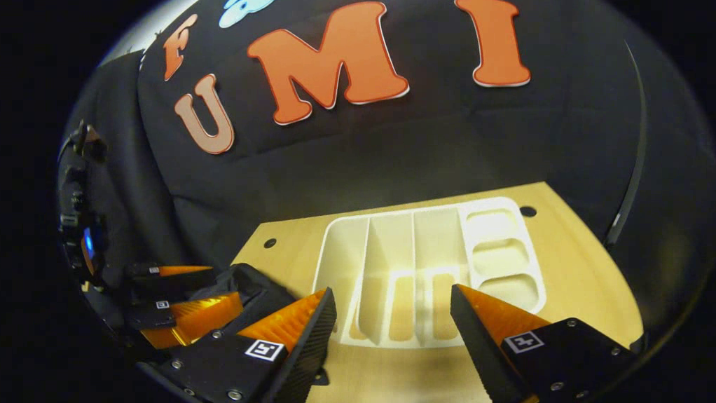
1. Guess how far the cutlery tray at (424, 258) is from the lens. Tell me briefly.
44.8 cm or so.
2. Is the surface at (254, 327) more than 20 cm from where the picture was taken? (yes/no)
No
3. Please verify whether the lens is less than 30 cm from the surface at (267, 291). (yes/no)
No
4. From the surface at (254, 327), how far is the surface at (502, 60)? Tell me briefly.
Straight line: 60.7 cm.
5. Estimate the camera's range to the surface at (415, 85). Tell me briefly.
Depth: 42.8 cm.
